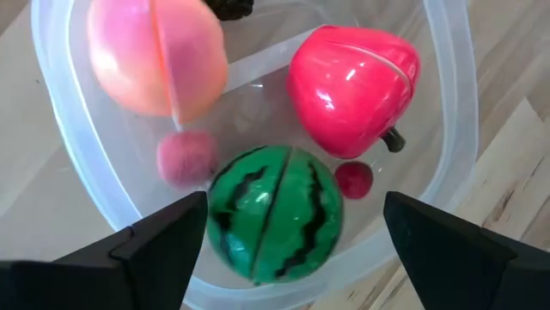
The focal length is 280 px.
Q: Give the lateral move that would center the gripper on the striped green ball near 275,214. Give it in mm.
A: left 11
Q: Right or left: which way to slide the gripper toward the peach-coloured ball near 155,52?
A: left
